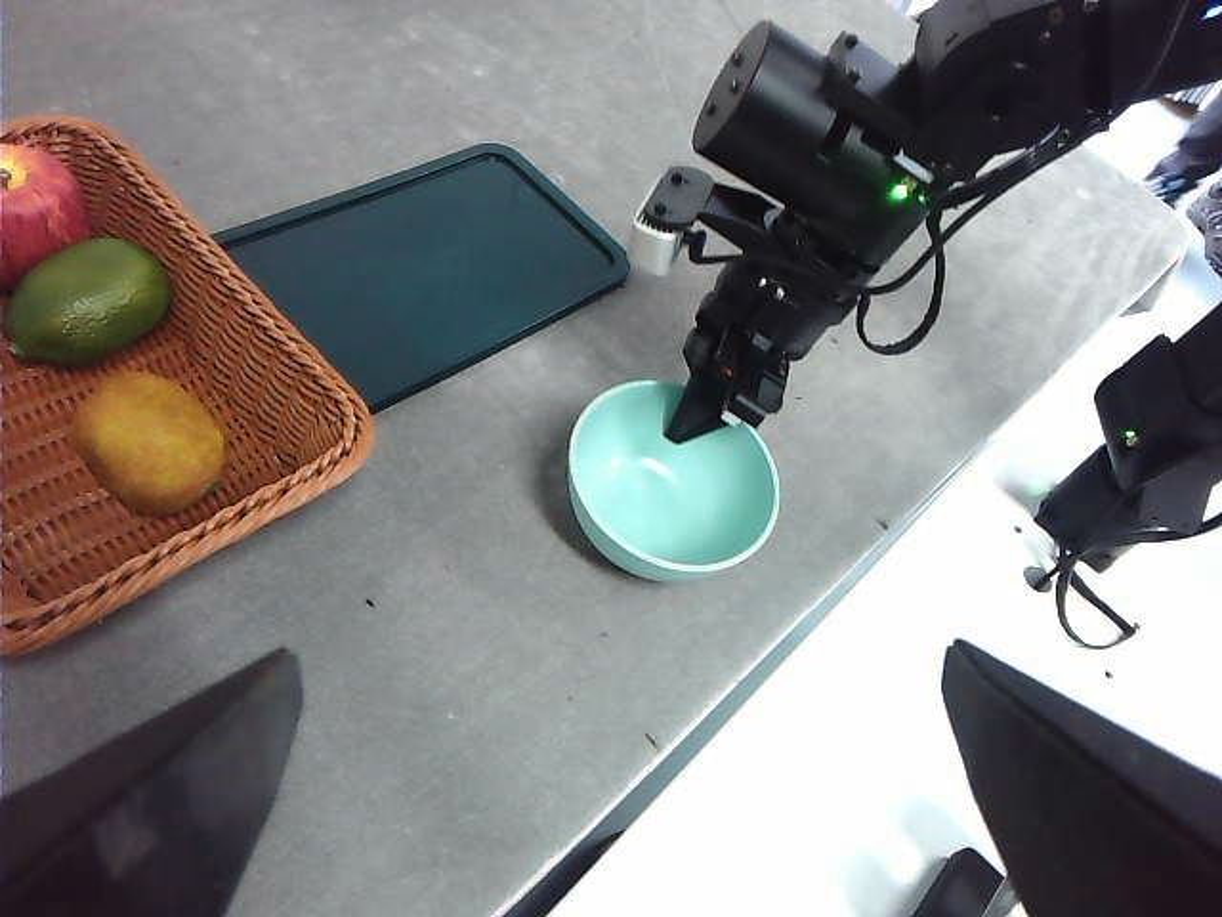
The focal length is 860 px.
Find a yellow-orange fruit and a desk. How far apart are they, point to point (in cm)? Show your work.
Yellow-orange fruit: pixel (151, 440), depth ≈ 40.2 cm
Desk: pixel (442, 612), depth ≈ 44.8 cm
Offset in the image plane ≈ 15.1 cm
Depth offset = 44.8 − 40.2 = 4.6 cm
Straight-line distance = √(offset in the image plane² + depth offset²) = √(15.1² + 4.6²) = 15.8 cm
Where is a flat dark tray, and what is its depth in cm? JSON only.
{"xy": [422, 268], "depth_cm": 58.2}
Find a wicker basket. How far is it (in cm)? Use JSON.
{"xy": [270, 383], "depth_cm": 45.3}
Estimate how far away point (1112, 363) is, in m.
0.727
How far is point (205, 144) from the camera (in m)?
0.603
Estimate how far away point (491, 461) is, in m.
0.511
